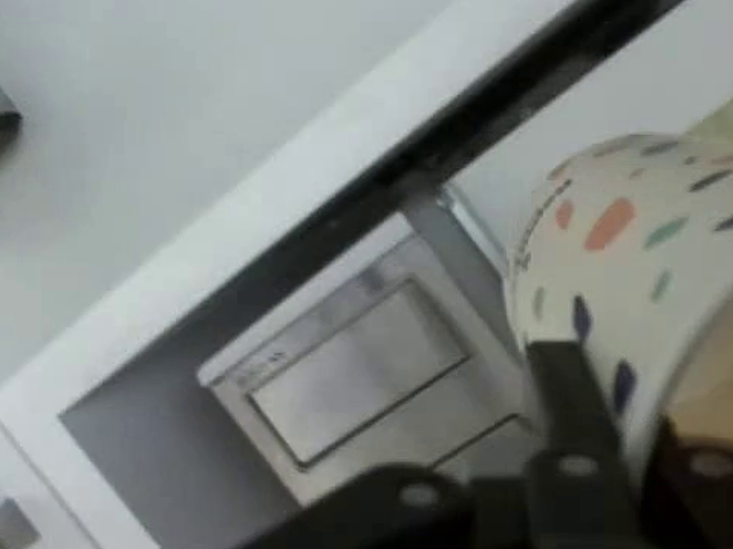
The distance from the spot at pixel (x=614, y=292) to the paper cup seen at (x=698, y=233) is 1.6 centimetres.
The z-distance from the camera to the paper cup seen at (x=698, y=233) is 15.3 centimetres.
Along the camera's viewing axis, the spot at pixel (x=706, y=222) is 15.5 centimetres out.
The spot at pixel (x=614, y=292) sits 16.3 centimetres from the camera.
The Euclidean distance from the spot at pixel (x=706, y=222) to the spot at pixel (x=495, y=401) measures 17.1 centimetres.
